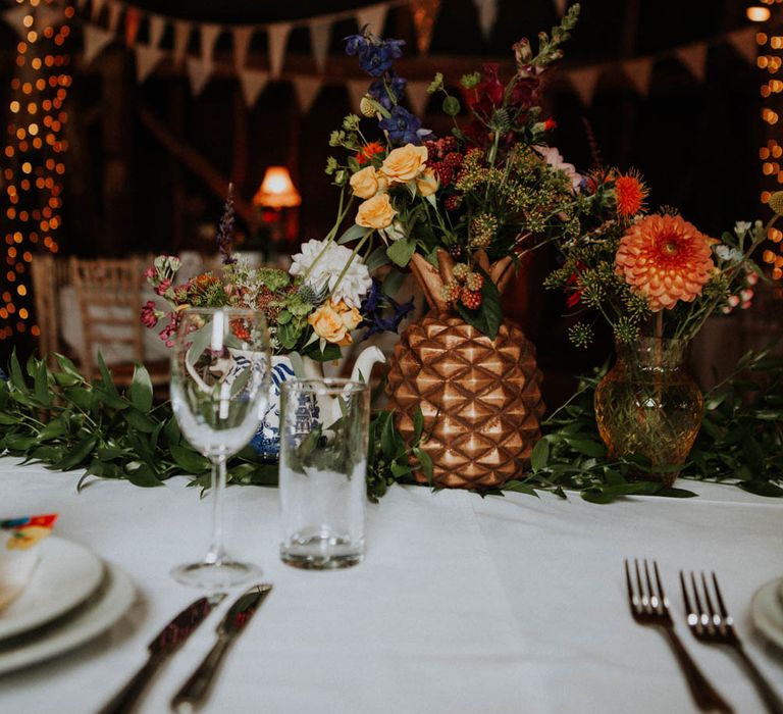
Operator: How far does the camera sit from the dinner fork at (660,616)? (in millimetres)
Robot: Looks like 866 millimetres.
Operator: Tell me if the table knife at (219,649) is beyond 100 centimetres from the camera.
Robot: No
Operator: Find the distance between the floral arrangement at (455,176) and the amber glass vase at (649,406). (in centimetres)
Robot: Around 28.2 centimetres.
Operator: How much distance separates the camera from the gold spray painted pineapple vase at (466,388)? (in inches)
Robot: Roughly 46.1 inches from the viewpoint.
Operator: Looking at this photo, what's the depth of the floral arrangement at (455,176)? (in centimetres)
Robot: That's 116.1 centimetres.
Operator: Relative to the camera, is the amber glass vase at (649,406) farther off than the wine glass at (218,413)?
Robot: Yes
